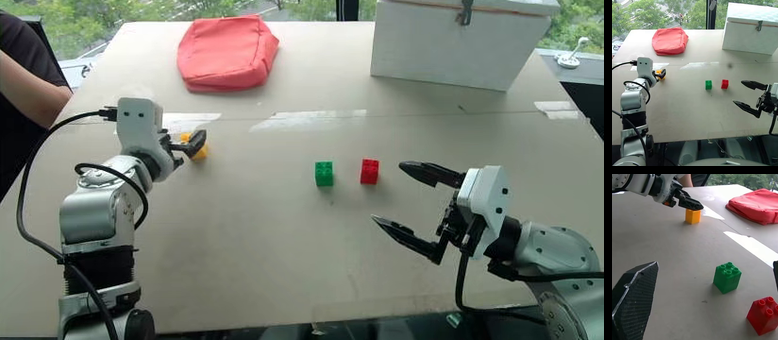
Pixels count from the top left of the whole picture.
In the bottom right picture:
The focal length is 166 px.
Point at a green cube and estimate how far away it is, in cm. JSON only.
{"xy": [727, 277], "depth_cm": 25.6}
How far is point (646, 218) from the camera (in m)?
0.463
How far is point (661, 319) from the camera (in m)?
0.222
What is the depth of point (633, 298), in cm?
6.8
